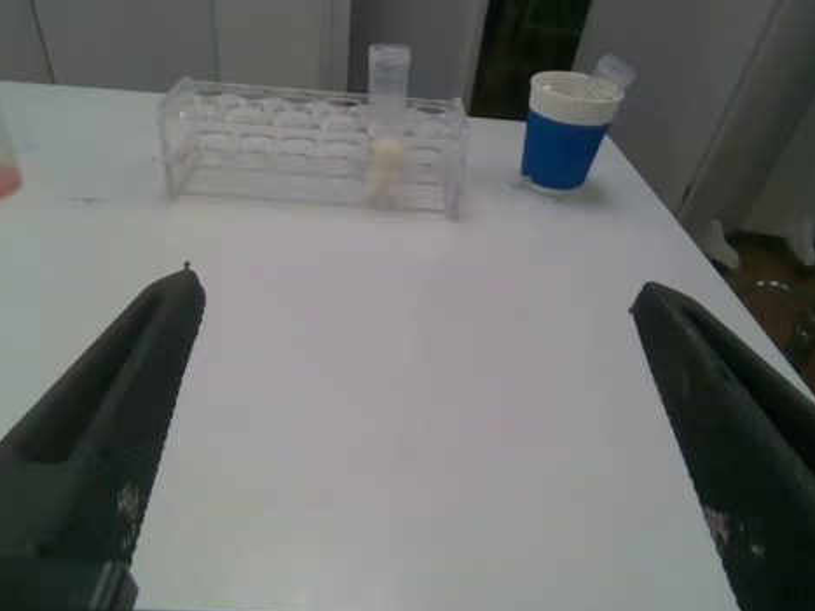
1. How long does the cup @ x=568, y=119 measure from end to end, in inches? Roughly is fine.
I'd say 4 inches.
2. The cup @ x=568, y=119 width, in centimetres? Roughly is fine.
Something like 6 centimetres.
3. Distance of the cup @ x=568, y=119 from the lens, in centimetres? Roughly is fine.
Depth: 46 centimetres.
